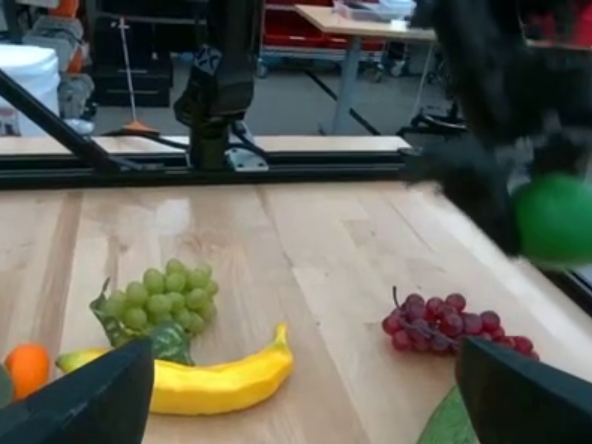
The rough green oval fruit near <570, 216> is located 30.4 centimetres from the end effector's fingertips.
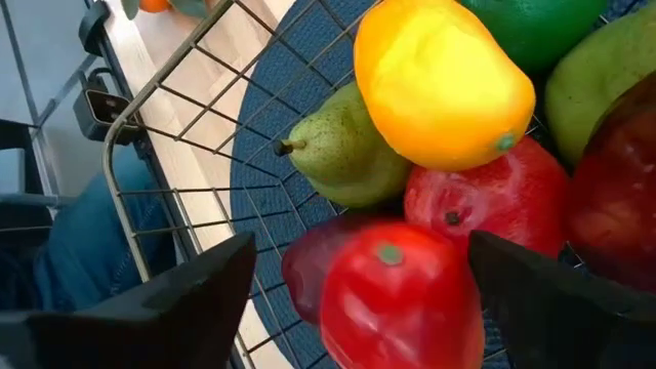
The dark red apple near <502, 198> is located 6.1 centimetres from the end effector's fingertips.
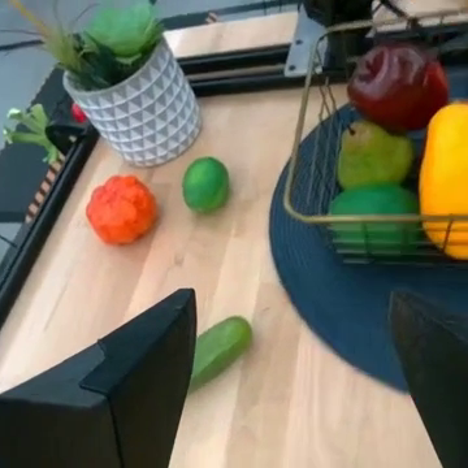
The green lime near <207, 176> is located 36.0 centimetres from the end effector's fingertips.
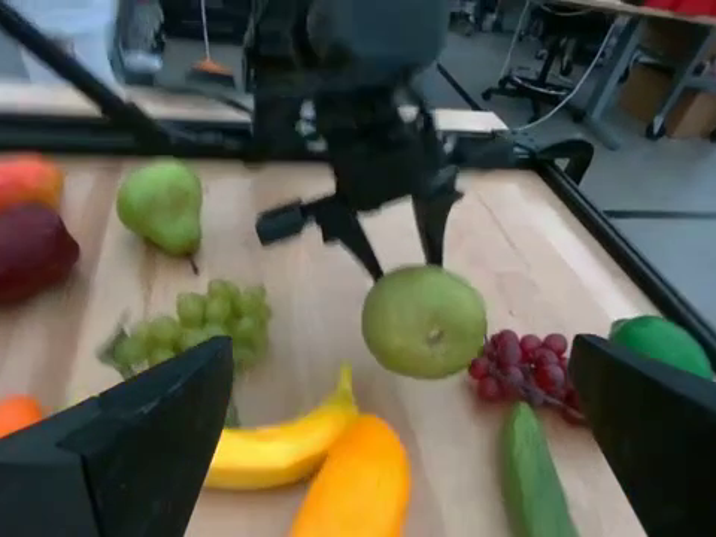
The pear near <161, 188> is located 36.1 centimetres from the end effector's fingertips.
